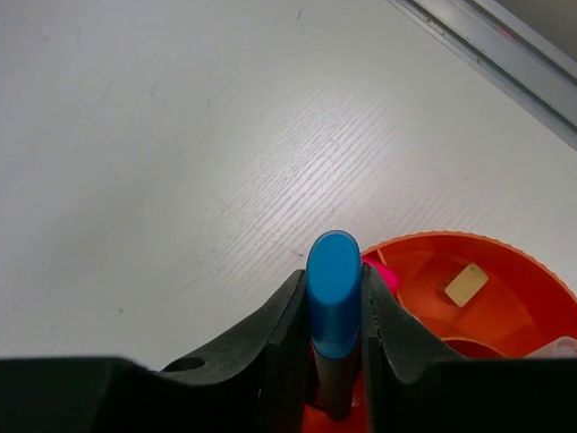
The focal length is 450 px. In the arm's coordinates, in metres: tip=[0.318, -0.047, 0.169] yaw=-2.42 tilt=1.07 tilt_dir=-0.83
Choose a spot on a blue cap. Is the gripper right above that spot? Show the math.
Blue cap: pixel (333, 259)
Where the gripper would land: (336, 277)
Error right in the picture ≈ 0.000 m
Error up in the picture ≈ 0.004 m
Picture right, in the arm's axes = (cos(yaw), sin(yaw)) = (cos(-2.42), sin(-2.42)) = (-0.751, -0.661)
Picture up, in the arm's axes = (-sin(yaw), cos(yaw)) = (0.661, -0.751)
Move = error right × picture right + error up × picture up = 0.000 × (-0.751, -0.661) + 0.004 × (0.661, -0.751) = (0.003, -0.003) m
Goal = tip + move = (0.318, -0.047) + (0.003, -0.003) = (0.321, -0.050) m
Length of the move = √(0.003² + (-0.003)²) = 0.004 m
Lined up (within 0.02 m)? 0.004 < 0.02, so yes
